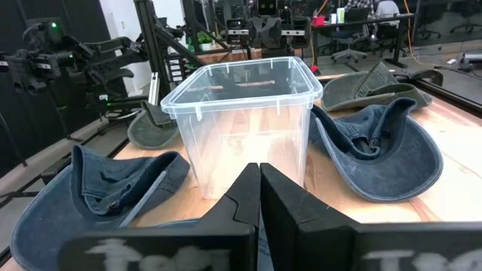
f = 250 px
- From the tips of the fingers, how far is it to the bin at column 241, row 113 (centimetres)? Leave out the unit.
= 17
